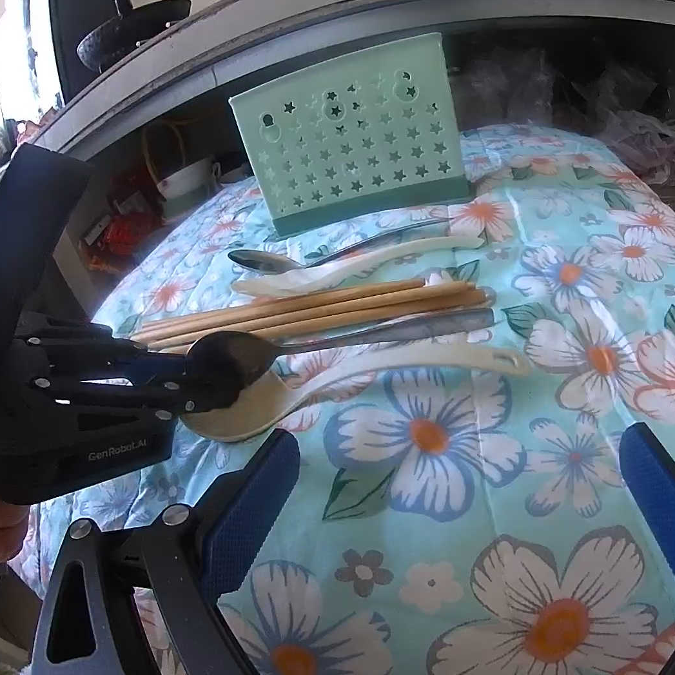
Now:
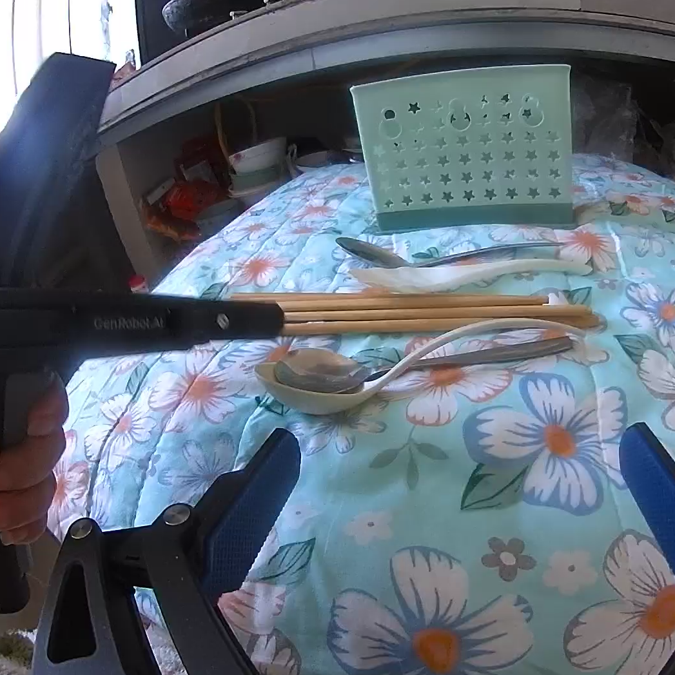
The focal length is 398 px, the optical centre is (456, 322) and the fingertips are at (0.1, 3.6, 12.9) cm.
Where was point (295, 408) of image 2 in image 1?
[183, 428]
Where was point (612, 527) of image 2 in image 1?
[483, 533]
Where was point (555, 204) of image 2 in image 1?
[446, 179]
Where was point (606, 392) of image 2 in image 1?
[484, 374]
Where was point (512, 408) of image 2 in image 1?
[375, 405]
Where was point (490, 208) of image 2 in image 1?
[380, 195]
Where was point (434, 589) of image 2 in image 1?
[288, 604]
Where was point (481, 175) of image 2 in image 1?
[366, 162]
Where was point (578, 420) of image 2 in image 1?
[450, 410]
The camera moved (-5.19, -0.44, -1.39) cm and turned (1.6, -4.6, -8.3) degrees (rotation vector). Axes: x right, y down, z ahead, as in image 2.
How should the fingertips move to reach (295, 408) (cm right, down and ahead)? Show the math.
In image 1: (183, 428)
Lens distortion: too large to triangulate
Depth by eye: about 17.9 cm
Right of the camera: about -7.8 cm
Down from the camera: about 4.2 cm
From the fingertips = (right, down, depth) - fingertips = (-7.8, 4.2, 17.9) - (0.1, 3.6, 12.9) = (-7.9, 0.6, 5.0) cm
Would the fingertips close on that exact spot? no
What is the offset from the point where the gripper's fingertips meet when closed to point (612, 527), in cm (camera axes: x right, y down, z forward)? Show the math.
In image 1: (483, 533)
Lens distortion: too large to triangulate
Depth by eye: about 13.0 cm
Right of the camera: about 6.0 cm
Down from the camera: about 7.9 cm
From the fingertips = (right, down, depth) - fingertips = (6.0, 7.9, 13.0) - (0.1, 3.6, 12.9) = (5.9, 4.3, 0.1) cm
Would the fingertips close on that exact spot? no
